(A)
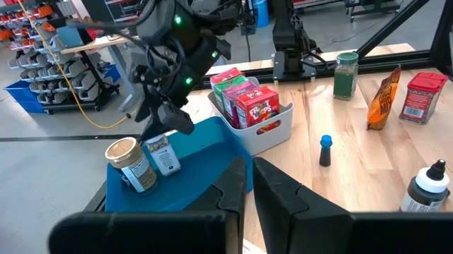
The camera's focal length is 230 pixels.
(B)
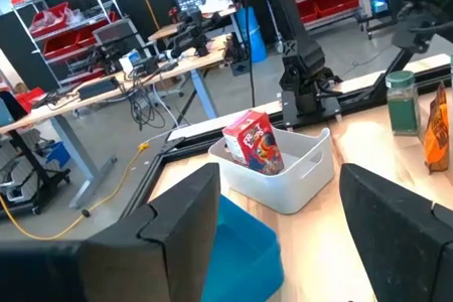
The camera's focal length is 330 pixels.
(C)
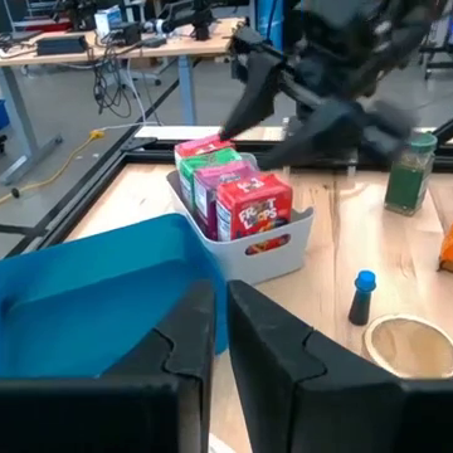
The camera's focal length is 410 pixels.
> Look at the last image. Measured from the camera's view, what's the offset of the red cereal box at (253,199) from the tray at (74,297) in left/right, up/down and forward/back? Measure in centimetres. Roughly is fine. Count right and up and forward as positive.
[21, 12, -9]
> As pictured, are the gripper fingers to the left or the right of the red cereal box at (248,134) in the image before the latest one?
right
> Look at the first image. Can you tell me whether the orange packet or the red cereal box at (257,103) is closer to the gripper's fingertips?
red cereal box
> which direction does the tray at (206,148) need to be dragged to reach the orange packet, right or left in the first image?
right
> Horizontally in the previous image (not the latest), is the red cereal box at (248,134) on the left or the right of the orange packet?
left
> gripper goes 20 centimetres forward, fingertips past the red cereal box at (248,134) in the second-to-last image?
no
